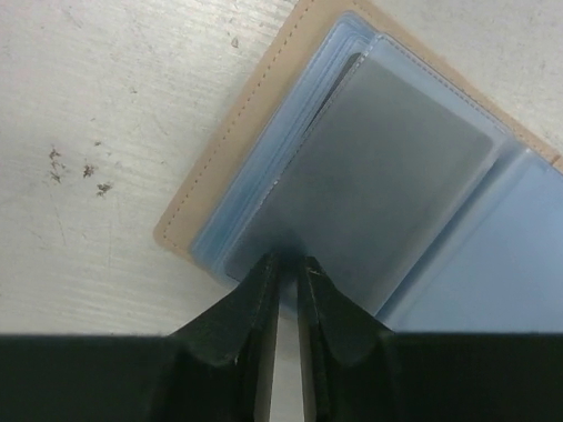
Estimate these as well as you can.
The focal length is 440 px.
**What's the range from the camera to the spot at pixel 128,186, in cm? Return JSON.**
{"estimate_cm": 15.0}

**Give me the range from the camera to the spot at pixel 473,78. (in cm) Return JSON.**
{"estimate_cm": 14.4}

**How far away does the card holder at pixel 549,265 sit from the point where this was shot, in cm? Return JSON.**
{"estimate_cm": 15.3}

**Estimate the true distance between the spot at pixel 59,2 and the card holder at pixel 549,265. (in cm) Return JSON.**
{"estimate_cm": 18.5}

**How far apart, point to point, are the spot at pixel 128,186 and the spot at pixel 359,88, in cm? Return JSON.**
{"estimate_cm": 8.4}

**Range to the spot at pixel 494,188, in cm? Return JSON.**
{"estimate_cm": 14.5}

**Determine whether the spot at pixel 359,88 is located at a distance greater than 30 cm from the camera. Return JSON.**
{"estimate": false}

